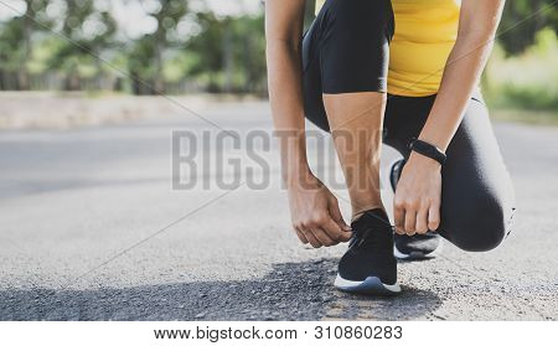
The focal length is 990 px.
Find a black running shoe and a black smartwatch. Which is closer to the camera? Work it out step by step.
Black running shoe: pixel (416, 241), depth ≈ 187.8 cm
Black smartwatch: pixel (428, 150), depth ≈ 156.7 cm
Depths: 156.7 < 187.8
Answer: black smartwatch
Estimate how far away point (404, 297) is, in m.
1.63
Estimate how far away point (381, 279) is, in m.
1.61
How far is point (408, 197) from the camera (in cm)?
155.3
